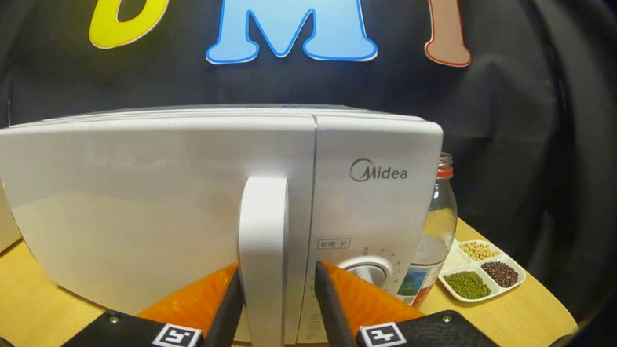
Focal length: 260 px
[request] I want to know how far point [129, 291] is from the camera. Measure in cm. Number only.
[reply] 15.1
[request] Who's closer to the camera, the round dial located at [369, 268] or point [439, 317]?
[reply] point [439, 317]
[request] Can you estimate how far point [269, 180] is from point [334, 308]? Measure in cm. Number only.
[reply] 7.6
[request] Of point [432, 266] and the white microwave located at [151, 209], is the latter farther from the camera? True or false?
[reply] false
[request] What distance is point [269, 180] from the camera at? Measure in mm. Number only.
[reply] 123
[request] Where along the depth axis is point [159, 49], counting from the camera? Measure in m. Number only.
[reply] 0.439
